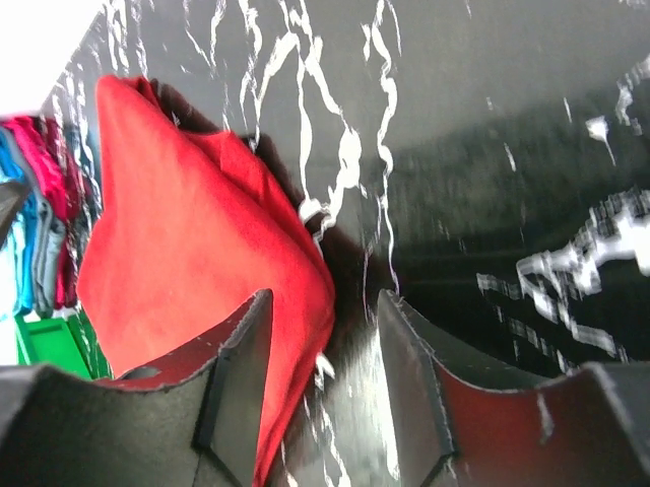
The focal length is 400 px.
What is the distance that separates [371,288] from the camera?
159mm

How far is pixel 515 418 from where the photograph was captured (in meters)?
0.048

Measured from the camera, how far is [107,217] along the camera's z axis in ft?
1.029

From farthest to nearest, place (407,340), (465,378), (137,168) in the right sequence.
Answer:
(137,168), (407,340), (465,378)

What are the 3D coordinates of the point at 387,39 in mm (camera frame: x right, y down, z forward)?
(21, -74, 140)

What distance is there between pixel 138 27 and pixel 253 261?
0.754 ft

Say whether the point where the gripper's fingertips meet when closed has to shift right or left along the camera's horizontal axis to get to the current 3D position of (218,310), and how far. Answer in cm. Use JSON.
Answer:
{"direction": "left", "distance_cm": 5.5}

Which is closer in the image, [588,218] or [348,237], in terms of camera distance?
[588,218]

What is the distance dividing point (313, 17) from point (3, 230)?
1.005 ft

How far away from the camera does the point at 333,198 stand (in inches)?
6.64

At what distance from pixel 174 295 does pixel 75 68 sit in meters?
0.330

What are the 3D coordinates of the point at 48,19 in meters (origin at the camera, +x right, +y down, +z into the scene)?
(-0.258, -0.209, 0.361)

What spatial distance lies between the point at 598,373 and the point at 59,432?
0.166 feet

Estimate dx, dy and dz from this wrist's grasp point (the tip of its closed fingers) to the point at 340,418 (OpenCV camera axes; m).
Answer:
(0.007, 0.059, 0.033)

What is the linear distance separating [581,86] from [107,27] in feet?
1.240

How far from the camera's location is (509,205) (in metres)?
0.117

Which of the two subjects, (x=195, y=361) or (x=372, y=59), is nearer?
(x=195, y=361)

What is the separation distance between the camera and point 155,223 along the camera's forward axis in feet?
0.819

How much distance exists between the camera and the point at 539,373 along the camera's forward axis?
0.116 metres

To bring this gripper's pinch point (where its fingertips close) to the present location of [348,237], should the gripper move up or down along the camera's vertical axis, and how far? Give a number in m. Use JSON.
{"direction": "up", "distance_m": 0.023}

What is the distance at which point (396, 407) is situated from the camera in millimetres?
115

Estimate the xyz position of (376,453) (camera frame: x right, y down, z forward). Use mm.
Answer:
(20, 87, 168)

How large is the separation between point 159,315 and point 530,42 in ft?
0.796

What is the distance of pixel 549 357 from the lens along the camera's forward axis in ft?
0.374

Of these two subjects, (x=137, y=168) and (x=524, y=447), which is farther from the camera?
(x=137, y=168)

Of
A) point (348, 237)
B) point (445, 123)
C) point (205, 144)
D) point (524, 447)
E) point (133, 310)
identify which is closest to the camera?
point (524, 447)

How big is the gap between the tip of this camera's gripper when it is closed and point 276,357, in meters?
0.041
